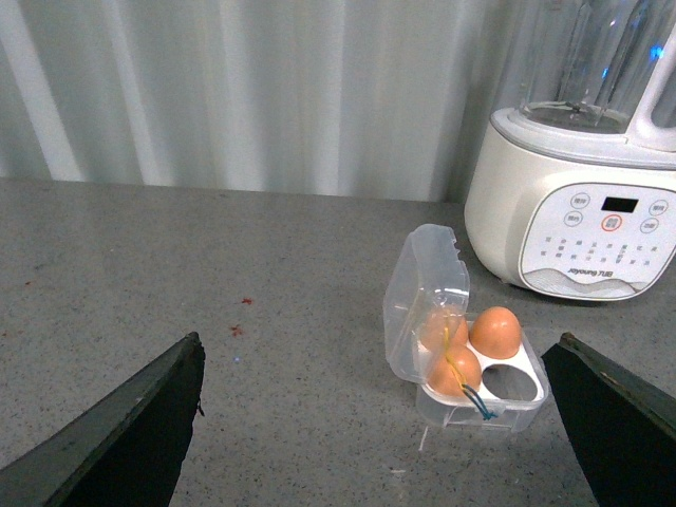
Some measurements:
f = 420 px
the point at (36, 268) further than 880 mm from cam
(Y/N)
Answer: N.
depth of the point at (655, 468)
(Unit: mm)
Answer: 71 mm.
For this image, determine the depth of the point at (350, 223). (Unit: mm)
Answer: That's 627 mm.
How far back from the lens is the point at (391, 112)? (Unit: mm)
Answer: It's about 637 mm away.
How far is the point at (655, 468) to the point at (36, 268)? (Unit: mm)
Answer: About 573 mm.
